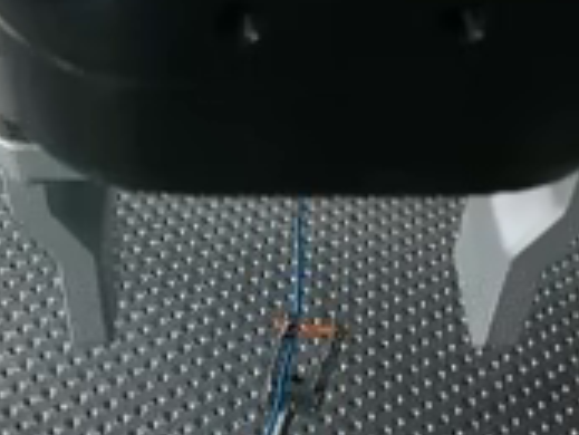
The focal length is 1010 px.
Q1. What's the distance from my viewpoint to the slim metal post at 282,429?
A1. 22.7 inches or so.

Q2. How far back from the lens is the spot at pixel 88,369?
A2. Depth: 25.9 inches.

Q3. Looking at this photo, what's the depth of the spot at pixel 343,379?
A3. 27.4 inches from the camera.

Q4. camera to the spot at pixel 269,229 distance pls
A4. Depth: 31.7 inches.

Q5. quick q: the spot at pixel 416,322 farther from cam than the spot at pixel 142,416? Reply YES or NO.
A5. YES

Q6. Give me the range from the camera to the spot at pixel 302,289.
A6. It's roughly 29.3 inches from the lens.

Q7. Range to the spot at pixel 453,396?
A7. It's roughly 27.8 inches from the lens.

